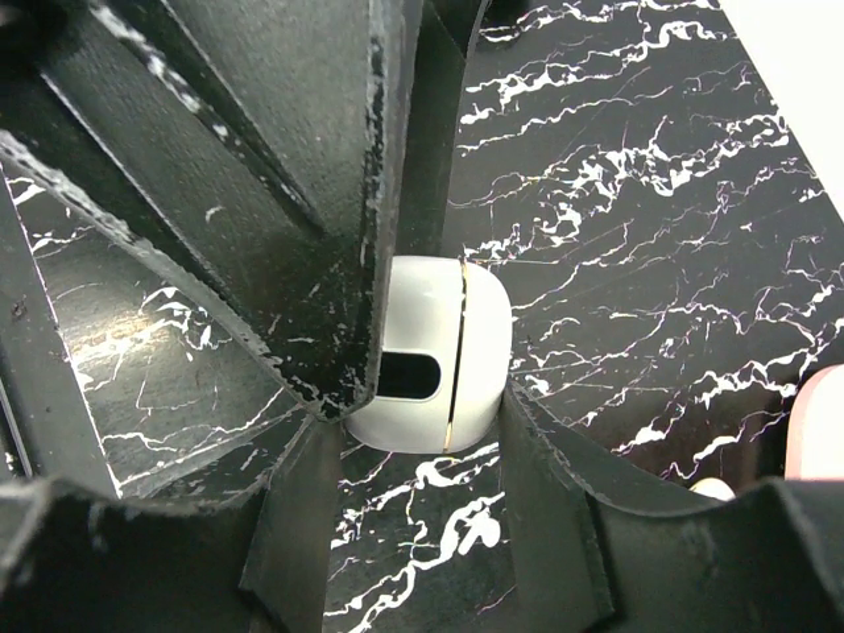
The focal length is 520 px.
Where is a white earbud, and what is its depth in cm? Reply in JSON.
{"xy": [450, 317], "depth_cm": 12.3}
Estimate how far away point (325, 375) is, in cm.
8.7
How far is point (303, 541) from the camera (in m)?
0.09
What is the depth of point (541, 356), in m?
0.40
